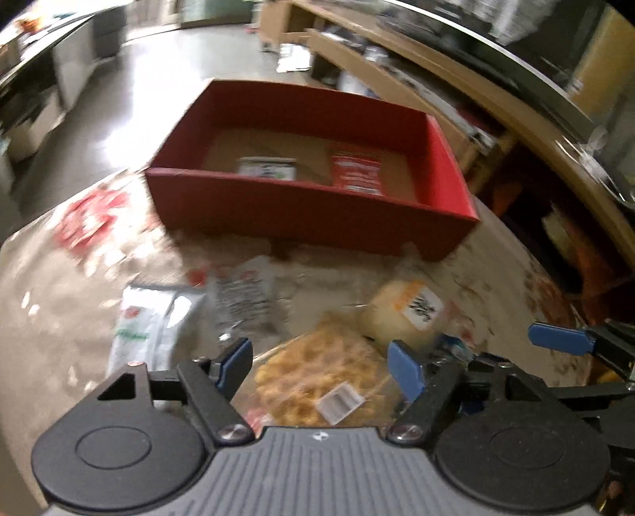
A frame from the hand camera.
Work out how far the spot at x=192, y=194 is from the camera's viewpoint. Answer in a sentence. I'd estimate 20.5 cm.
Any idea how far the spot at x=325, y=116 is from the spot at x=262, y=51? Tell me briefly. Approximately 147.5 cm.
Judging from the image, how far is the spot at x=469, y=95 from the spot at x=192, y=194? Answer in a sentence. I get 41.6 cm.
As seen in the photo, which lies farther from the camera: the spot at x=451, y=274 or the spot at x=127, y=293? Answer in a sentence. That would be the spot at x=451, y=274.
